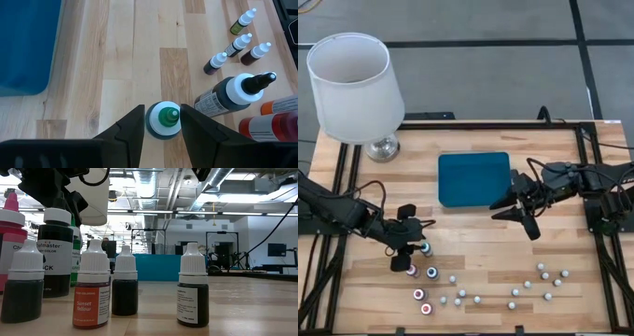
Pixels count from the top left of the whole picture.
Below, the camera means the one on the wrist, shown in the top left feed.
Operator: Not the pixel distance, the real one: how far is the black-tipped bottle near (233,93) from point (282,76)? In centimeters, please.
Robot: around 18.2 cm
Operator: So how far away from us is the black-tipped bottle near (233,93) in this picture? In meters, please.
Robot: around 0.135 m
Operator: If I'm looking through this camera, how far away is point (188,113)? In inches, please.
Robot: around 3.4 in
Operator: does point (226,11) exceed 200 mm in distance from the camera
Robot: yes
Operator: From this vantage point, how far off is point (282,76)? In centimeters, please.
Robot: around 24.6 cm
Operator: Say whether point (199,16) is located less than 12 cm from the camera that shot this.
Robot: no
